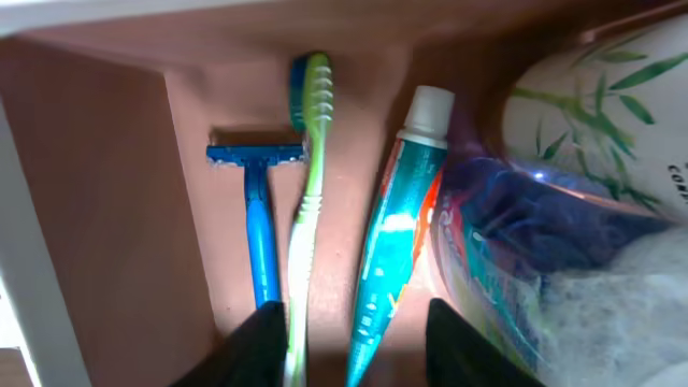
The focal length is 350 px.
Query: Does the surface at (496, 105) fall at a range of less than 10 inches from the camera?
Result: yep
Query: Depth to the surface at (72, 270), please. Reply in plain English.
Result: The surface at (72, 270) has a depth from the camera of 3.3 inches.
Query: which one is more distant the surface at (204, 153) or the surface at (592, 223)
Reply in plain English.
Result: In terms of distance to the camera, between the surface at (204, 153) and the surface at (592, 223) the larger belongs to the surface at (204, 153).
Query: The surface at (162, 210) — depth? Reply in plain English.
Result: The photo places the surface at (162, 210) at a depth of 5.3 inches.
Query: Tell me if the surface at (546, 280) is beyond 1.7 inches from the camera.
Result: yep
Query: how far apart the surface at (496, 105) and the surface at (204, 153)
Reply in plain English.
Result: In the real scene, the surface at (496, 105) and the surface at (204, 153) are separated by 5.1 inches, point to point.
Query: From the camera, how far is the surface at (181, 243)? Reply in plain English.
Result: The surface at (181, 243) appears at a camera distance of 5.8 inches.
